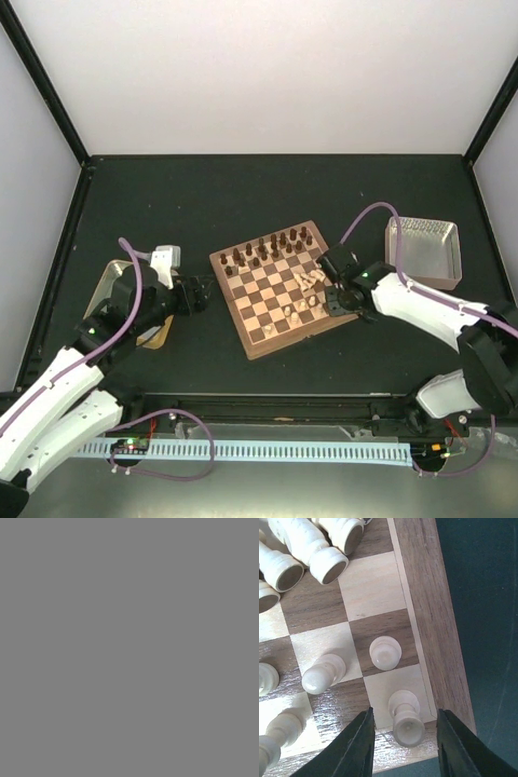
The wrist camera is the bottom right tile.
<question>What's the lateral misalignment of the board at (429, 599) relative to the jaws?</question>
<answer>1.2 cm right.</answer>
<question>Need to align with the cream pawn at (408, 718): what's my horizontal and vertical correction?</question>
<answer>0.1 cm right, then 1.0 cm up.</answer>
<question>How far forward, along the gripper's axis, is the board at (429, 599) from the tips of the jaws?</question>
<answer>3.8 cm.</answer>
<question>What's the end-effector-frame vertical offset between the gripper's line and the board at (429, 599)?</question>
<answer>4.7 cm up.</answer>
